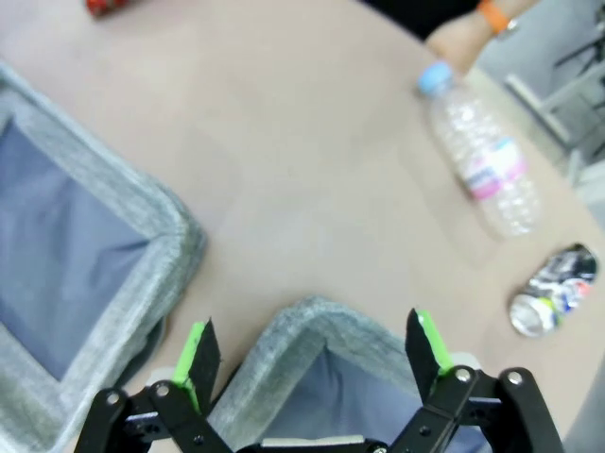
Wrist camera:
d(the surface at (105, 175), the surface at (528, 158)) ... 43.0 centimeters.
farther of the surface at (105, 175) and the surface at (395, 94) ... The surface at (395, 94).
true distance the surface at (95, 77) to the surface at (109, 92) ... 2.9 centimeters.
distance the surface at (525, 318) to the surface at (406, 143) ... 21.1 centimeters.
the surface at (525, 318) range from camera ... 28.8 centimeters.
